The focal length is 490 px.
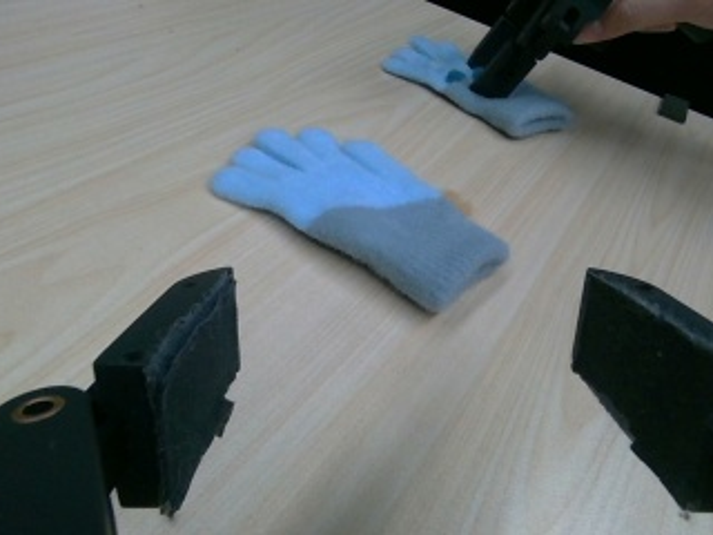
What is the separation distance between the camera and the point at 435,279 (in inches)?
7.23

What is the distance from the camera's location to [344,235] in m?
0.197

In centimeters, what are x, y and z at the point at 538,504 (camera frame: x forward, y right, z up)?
(14.8, 5.6, -7.4)

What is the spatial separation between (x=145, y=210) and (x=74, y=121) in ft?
0.261

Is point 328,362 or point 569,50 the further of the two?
point 569,50

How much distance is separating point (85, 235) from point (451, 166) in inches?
7.30

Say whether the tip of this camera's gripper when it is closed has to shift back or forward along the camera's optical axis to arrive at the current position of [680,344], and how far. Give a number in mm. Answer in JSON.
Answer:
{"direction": "back", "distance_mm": 42}

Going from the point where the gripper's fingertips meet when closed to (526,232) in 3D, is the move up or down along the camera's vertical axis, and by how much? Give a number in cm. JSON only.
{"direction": "up", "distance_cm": 2.5}

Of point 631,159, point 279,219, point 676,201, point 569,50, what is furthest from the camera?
point 569,50

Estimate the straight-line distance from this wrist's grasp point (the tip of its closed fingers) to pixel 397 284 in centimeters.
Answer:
7.7

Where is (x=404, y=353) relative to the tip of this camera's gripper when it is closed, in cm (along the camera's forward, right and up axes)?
(6.6, 0.6, -2.4)

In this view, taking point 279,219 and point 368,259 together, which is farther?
point 279,219

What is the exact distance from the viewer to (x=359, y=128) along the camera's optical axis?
28.5 centimetres

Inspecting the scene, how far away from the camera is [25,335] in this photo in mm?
161

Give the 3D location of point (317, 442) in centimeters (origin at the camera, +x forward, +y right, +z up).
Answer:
(15.1, -1.2, -5.5)

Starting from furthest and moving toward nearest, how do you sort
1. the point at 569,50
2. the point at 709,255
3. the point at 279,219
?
the point at 569,50, the point at 709,255, the point at 279,219

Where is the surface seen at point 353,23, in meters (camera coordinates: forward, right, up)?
(0.395, -0.002, 0.200)

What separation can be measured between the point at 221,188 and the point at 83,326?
0.085 metres

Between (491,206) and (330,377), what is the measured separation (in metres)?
0.135

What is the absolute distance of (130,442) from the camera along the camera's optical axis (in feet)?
0.218

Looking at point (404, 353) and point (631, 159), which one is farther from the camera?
point (631, 159)

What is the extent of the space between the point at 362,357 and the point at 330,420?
0.027m

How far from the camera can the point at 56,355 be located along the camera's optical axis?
0.518 ft

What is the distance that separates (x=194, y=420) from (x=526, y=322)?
0.156m

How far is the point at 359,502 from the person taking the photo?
14.1cm

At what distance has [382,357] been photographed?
0.177m

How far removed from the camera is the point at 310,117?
0.934ft
